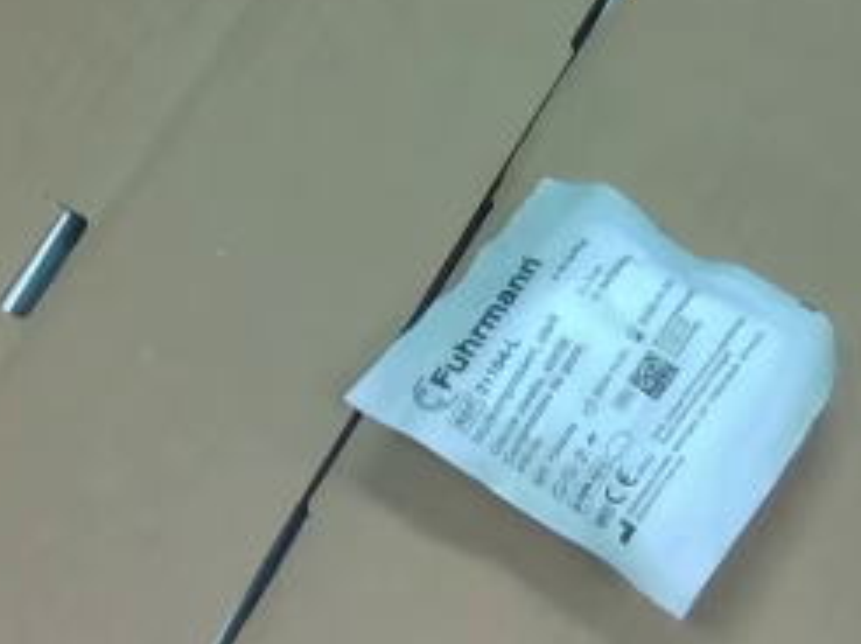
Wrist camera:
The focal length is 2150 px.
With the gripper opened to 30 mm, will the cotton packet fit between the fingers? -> no
